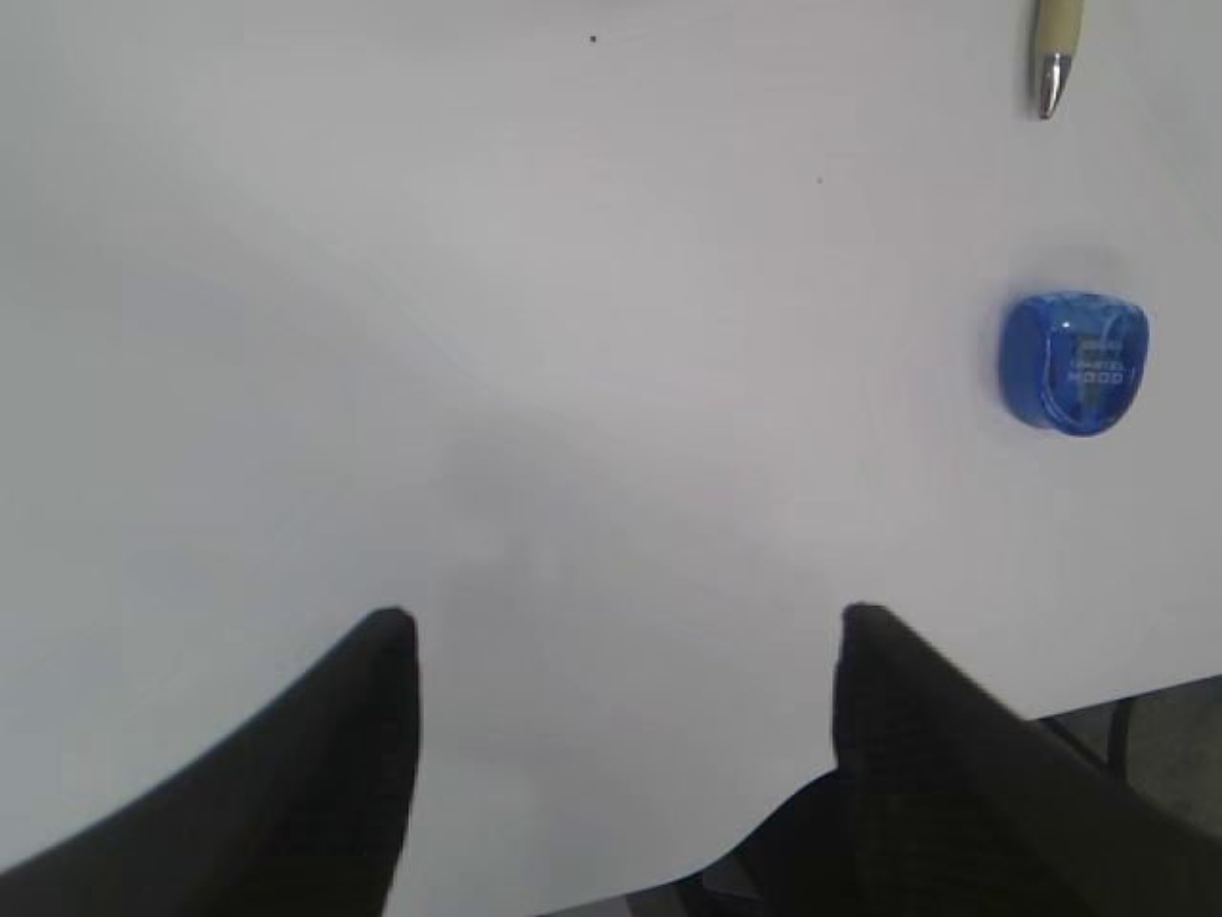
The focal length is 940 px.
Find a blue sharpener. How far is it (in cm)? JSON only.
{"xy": [1075, 362], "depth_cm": 26.0}
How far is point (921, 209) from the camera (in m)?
0.263
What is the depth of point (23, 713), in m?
0.236
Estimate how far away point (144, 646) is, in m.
0.239
